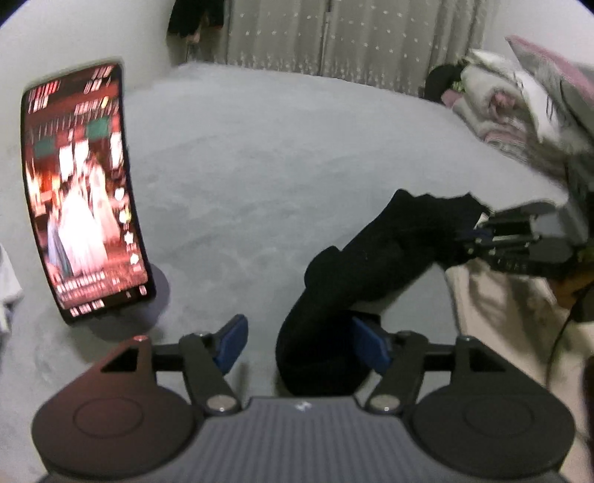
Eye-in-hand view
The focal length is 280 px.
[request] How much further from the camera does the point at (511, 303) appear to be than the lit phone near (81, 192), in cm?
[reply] roughly 12.0 cm
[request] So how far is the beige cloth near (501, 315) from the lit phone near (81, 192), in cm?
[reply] roughly 38.3 cm
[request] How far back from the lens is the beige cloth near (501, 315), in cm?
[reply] roughly 23.6 cm
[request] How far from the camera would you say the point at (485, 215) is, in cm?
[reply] roughly 37.6 cm
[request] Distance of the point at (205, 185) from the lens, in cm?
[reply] roughly 33.9 cm
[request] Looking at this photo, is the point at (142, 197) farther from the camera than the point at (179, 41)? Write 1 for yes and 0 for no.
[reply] 0
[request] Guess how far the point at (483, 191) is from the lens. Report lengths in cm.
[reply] roughly 45.6 cm
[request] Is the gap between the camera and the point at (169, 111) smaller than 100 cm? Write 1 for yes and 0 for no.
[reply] 1
